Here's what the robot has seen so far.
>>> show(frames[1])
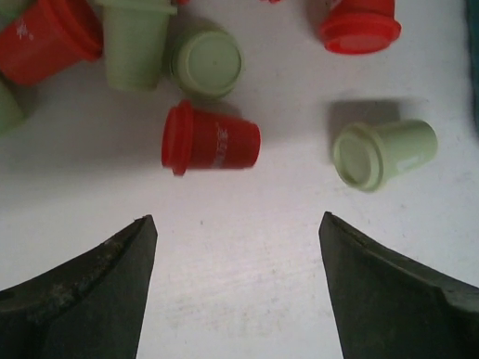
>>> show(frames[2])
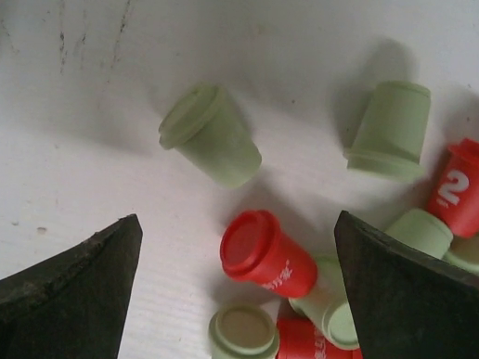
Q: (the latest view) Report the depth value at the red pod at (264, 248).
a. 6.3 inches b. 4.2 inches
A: a.
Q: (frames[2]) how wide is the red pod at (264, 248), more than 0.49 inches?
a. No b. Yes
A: b.
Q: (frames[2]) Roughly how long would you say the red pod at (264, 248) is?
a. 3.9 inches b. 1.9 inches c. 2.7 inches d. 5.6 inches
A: b.
